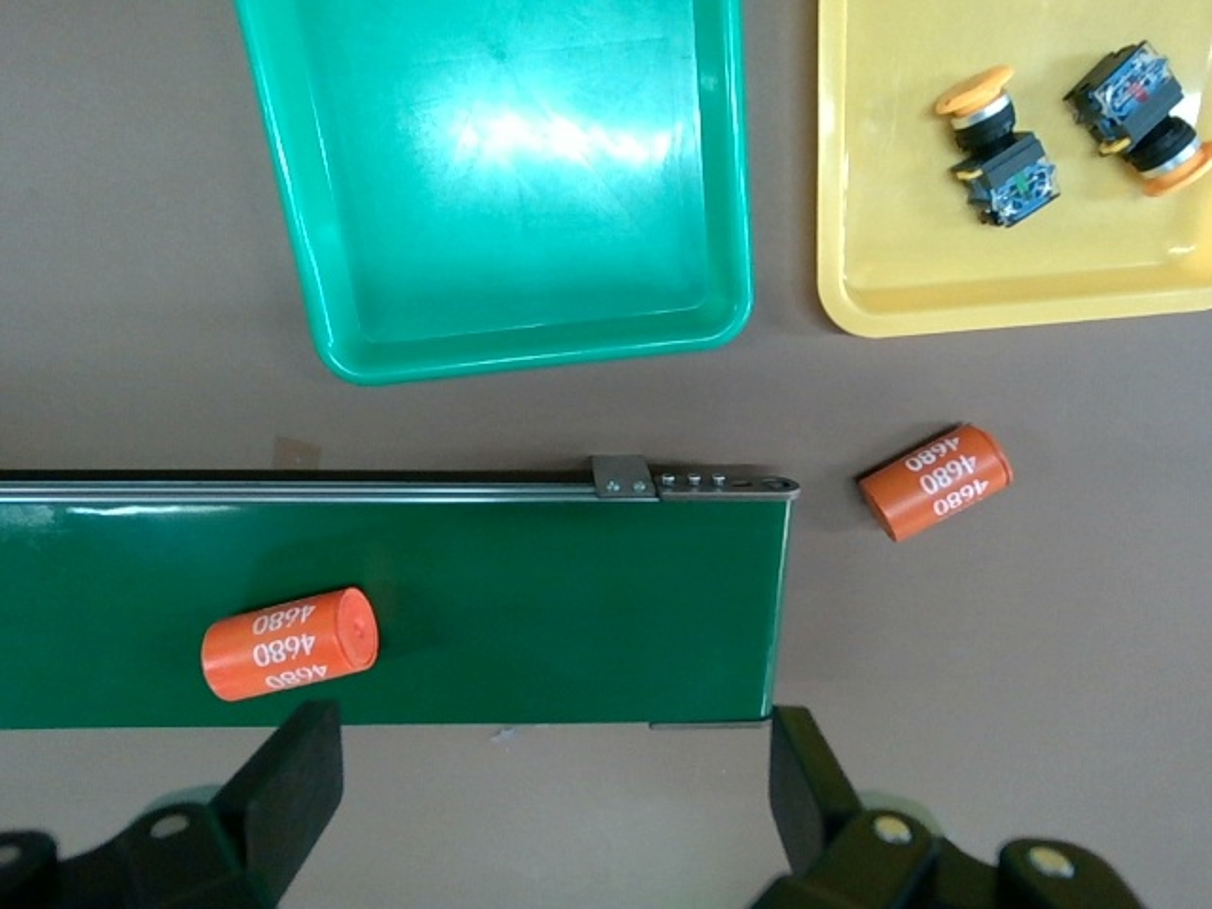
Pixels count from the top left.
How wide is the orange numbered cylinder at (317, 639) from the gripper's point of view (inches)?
Probably around 1.9 in.

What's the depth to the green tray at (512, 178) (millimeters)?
The depth is 414 mm.

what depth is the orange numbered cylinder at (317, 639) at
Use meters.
0.394 m, roughly.

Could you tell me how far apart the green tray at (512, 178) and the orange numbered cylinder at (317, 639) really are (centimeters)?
Estimated: 27.6 cm.

